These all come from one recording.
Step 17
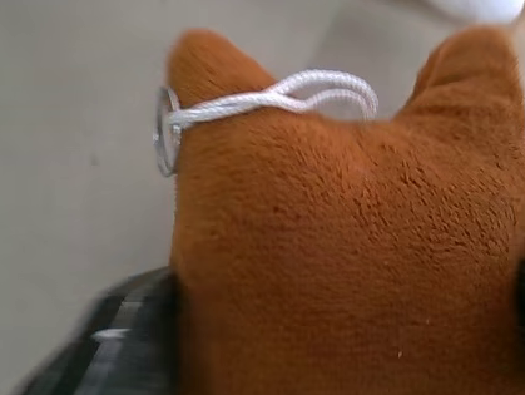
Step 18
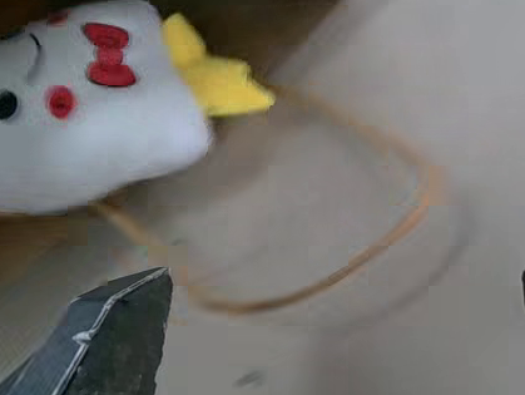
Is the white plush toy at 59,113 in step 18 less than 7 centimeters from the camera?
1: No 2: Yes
1
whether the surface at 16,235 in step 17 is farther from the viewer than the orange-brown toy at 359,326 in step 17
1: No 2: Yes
2
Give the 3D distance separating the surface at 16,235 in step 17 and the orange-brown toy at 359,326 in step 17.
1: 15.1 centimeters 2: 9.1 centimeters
2
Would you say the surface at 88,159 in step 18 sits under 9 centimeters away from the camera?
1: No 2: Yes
1
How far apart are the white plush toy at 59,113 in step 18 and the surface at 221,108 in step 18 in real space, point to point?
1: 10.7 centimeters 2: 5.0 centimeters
2
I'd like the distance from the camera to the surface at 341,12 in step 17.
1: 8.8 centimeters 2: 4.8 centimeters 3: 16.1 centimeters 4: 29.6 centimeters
3
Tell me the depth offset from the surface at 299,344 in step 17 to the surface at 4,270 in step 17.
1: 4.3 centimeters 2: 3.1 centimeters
1
